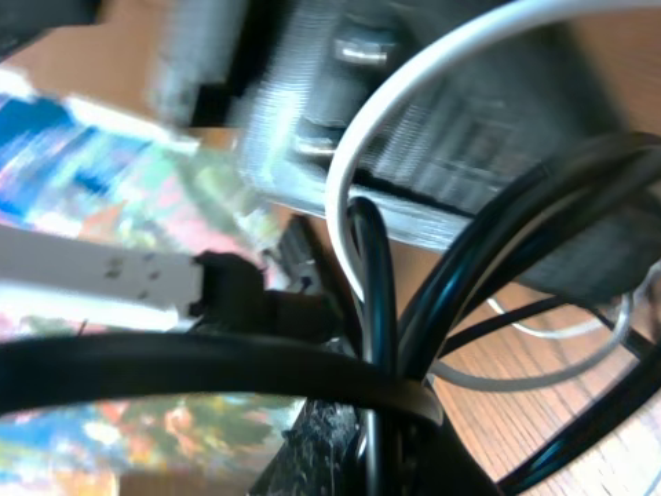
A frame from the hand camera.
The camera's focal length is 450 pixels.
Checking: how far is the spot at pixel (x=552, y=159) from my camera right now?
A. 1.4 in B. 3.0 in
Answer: B. 3.0 in
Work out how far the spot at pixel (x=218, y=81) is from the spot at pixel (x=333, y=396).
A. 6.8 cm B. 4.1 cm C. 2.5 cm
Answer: A. 6.8 cm
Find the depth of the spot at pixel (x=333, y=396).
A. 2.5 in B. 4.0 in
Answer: A. 2.5 in
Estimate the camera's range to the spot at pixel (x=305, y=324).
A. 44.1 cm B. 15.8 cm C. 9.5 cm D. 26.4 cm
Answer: A. 44.1 cm
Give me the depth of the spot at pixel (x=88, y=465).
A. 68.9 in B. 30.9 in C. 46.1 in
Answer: C. 46.1 in
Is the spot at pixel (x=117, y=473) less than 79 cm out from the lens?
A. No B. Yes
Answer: A. No
